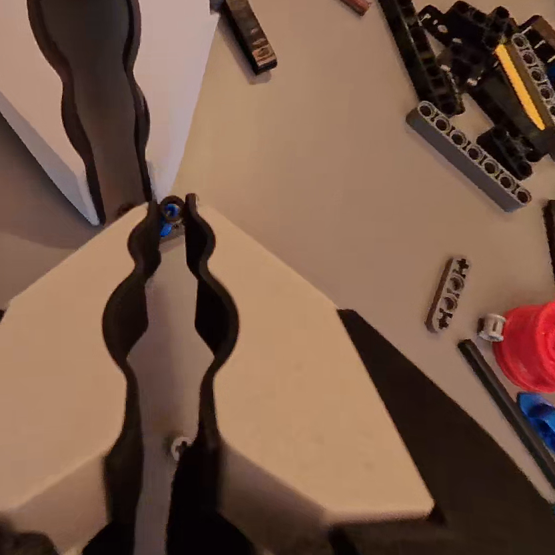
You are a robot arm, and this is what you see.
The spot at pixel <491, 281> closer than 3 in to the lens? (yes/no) no
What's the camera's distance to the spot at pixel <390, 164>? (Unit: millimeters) That's 216 mm.
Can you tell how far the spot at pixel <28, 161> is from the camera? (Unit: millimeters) About 166 mm.
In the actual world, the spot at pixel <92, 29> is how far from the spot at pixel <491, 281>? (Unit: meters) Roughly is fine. Close to 0.17 m.
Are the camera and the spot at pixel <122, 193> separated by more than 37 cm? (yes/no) no
